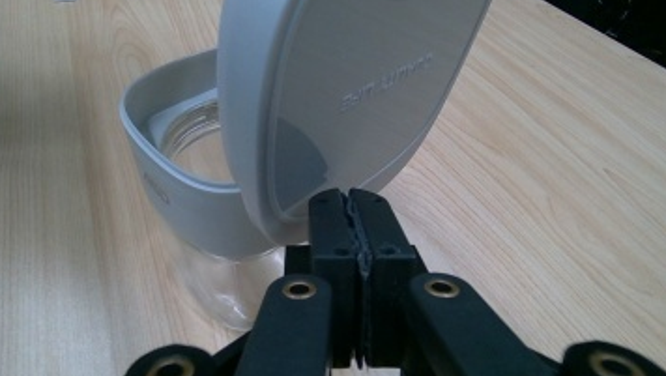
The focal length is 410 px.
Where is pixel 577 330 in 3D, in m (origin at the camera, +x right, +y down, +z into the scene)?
(0.126, 0.073, 0.215)

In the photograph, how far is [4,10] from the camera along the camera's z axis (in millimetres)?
372

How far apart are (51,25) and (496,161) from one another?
0.41 meters

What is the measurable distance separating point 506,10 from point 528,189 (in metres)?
0.29

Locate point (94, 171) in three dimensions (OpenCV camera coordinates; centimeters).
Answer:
(-15.3, -1.1, 25.2)

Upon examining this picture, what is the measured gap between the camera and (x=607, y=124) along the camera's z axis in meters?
0.34

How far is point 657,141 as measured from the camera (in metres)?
0.33

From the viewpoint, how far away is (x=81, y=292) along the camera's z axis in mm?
197

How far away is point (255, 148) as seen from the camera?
0.08 meters

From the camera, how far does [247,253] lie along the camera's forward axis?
0.14m

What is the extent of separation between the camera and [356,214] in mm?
97

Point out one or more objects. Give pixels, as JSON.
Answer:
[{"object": "glass jar", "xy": [223, 279]}]

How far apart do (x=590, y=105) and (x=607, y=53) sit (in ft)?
0.36

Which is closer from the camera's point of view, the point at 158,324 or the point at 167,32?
the point at 158,324

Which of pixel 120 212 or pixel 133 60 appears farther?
pixel 133 60

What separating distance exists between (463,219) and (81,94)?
292 millimetres

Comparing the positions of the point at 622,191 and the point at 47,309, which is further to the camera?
the point at 622,191

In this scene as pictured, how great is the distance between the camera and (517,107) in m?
0.35
